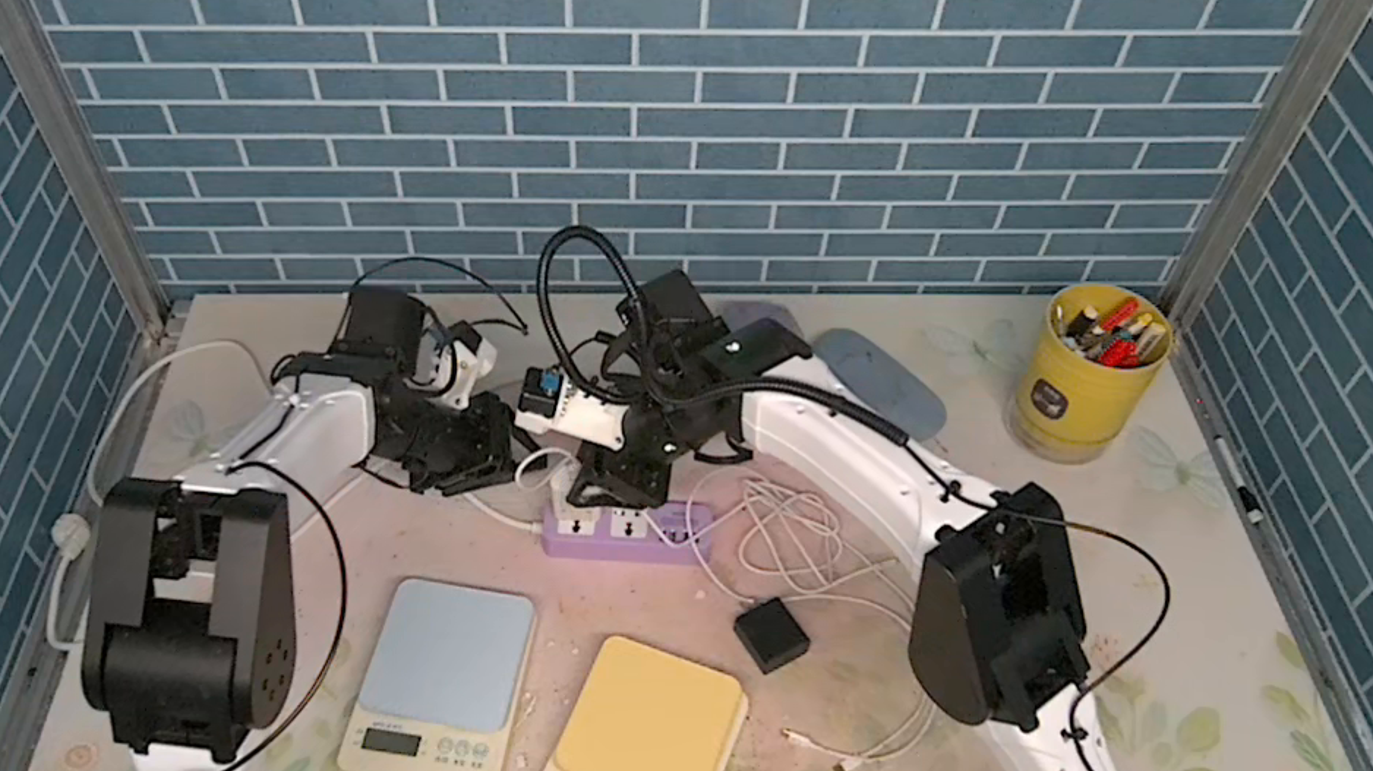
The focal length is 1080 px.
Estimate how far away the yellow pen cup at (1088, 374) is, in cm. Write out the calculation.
Edge pixels: (1028, 352), (1149, 396)
Physical span: about 12.5 cm
Span in pixels = sqrt((1149 - 1028)^2 + (396 - 352)^2) = 129 px
Depth = focal length * physical span / span in pixels = 1080 * 12.5 / 129 = 104.7 cm
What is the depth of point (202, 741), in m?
0.574
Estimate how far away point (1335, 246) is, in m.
1.009
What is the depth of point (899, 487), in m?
0.653
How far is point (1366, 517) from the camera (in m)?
0.966
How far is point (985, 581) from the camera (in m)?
0.606
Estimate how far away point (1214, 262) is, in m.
1.207
